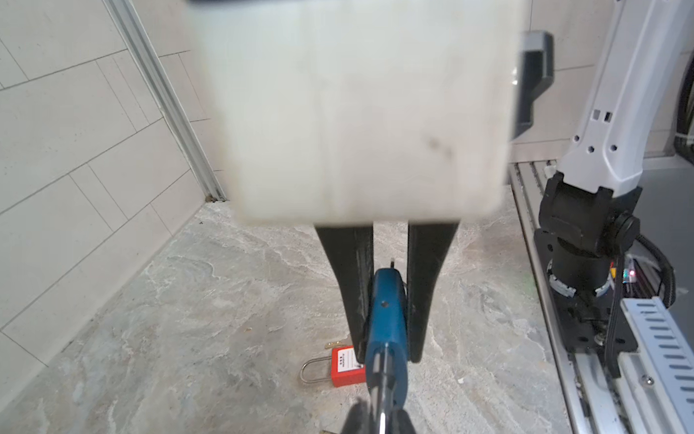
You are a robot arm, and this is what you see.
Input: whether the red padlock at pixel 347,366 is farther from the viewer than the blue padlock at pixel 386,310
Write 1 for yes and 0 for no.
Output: 1
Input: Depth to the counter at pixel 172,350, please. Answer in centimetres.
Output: 50.3 centimetres
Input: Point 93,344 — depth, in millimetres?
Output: 554 millimetres
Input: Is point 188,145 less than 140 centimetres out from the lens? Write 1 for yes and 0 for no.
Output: 1
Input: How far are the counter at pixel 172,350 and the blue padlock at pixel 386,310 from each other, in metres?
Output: 0.498 metres
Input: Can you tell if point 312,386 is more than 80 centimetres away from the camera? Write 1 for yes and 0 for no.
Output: 0
